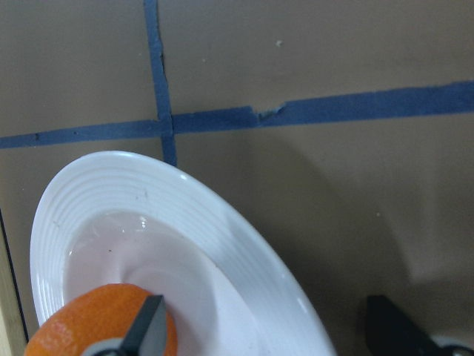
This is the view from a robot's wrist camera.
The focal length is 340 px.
Direction to move the gripper sideways, away from the white round plate at pixel (122, 218): right.
In image terms, the vertical direction the orange at pixel (102, 314) must move to reach the white round plate at pixel (122, 218) is up.
to line up with the gripper, the orange at pixel (102, 314) should go in the frame to the right.
